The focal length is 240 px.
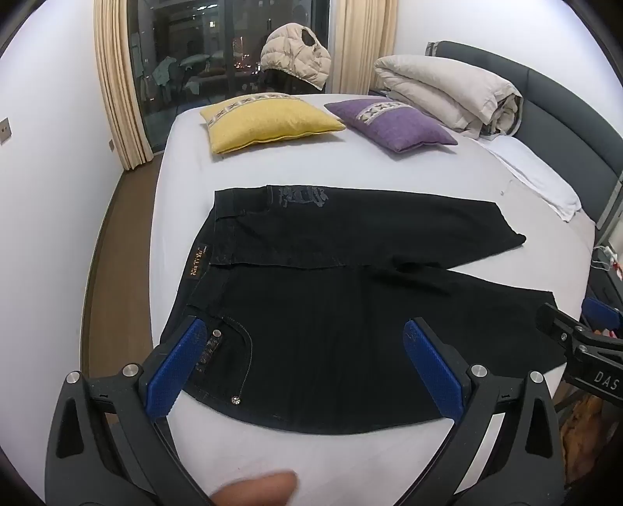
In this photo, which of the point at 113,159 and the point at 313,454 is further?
the point at 113,159

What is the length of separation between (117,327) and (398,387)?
1177mm

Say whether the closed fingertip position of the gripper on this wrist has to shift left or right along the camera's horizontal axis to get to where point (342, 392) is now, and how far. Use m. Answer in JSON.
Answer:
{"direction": "right", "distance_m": 0.040}

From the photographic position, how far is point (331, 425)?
21.9 centimetres

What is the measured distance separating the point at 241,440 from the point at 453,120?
60.71 inches

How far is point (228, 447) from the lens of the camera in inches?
7.55

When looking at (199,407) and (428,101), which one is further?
(428,101)

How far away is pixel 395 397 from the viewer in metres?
0.239

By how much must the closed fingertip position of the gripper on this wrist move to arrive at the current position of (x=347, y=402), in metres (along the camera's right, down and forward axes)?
(0.045, 0.131, 0.106)

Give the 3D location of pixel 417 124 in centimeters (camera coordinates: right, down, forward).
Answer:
(36.4, -43.7, 66.2)

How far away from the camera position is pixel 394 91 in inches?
49.86

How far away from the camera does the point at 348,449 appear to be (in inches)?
7.95

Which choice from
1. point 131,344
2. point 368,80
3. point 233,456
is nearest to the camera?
point 233,456

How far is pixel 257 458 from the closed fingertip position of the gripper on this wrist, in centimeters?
19.7

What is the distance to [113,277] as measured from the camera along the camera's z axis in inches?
40.15

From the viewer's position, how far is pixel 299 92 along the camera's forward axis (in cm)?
150.8

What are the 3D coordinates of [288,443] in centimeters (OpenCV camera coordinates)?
(-2.0, 20.3, 20.5)

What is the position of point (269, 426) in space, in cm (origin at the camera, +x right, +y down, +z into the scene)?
(-4.1, 18.5, 21.3)

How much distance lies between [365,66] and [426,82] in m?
1.025

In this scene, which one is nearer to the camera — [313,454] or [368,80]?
[313,454]

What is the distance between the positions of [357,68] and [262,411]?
250.9 cm

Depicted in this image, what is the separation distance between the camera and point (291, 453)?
0.648 ft

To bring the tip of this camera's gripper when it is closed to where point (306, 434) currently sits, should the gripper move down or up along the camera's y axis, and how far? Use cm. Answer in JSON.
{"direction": "down", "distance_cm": 16.0}

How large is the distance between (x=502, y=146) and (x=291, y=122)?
4.389 ft

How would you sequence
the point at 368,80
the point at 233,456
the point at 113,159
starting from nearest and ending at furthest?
the point at 233,456 → the point at 113,159 → the point at 368,80

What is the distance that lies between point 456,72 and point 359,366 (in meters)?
1.561

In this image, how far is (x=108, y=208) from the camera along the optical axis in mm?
1288
